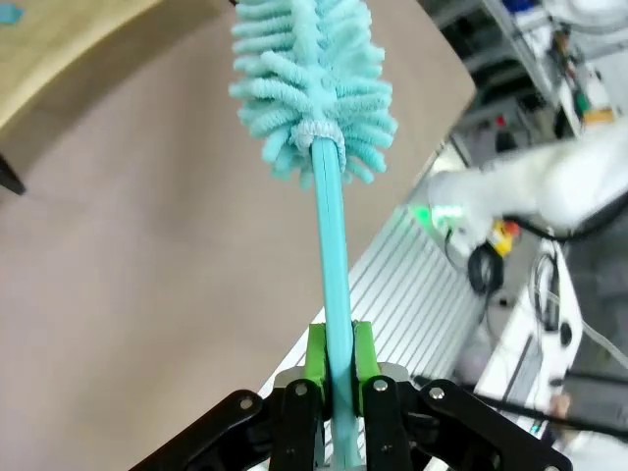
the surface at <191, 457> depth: 0.078 m
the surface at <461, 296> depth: 0.859 m
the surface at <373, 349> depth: 0.121 m
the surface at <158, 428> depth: 0.380 m
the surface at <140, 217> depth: 0.388 m
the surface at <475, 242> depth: 0.808 m
